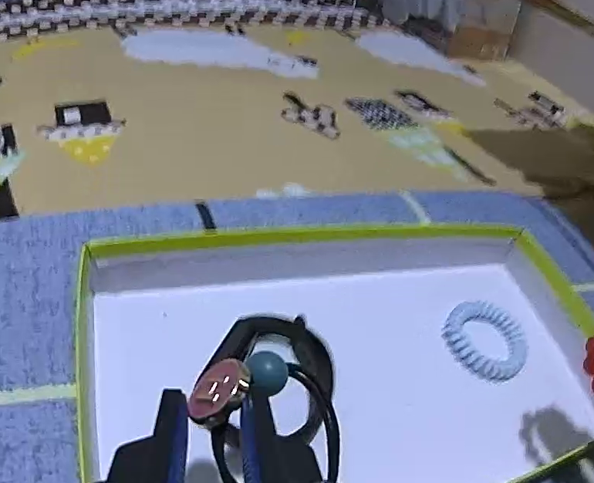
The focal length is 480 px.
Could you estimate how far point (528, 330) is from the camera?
277 millimetres

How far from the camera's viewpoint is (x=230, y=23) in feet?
3.248

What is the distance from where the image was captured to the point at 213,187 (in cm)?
45.0

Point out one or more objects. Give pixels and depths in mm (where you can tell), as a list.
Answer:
- black band [280, 325]
- black cord bracelet [217, 393]
- white green-rimmed tray [294, 237]: 250 mm
- yellow patterned sheet [179, 112]: 571 mm

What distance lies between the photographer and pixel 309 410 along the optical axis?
0.641 ft

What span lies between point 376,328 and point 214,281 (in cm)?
8.9

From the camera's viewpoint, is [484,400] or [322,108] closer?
[484,400]

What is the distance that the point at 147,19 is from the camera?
0.920 metres

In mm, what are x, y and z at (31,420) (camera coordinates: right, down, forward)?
(-110, 75, 166)

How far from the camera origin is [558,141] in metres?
0.798

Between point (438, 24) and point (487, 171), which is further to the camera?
point (438, 24)

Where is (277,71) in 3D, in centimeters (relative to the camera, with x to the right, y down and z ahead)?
(-2.5, -28.6, 76.6)

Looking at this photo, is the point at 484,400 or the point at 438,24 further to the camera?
the point at 438,24

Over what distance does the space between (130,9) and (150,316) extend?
979 mm

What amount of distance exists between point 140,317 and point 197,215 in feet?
0.291

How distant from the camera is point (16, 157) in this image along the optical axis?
423mm

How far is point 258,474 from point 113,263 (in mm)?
164

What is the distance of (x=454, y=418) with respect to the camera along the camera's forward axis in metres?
0.213
